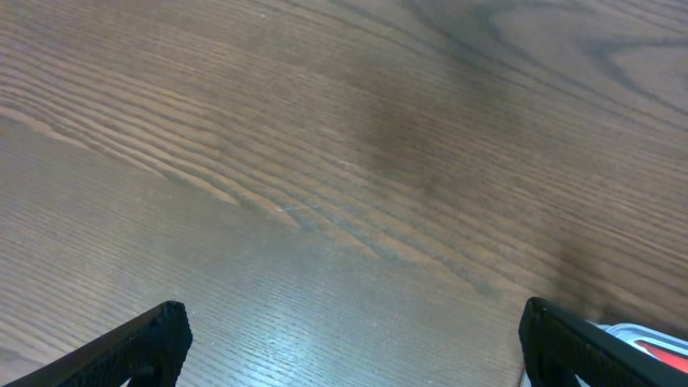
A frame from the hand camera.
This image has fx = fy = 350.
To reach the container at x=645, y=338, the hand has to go right.
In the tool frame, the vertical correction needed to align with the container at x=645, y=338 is 15.4 cm down.
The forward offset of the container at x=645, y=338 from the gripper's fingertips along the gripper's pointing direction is 12.8 cm.
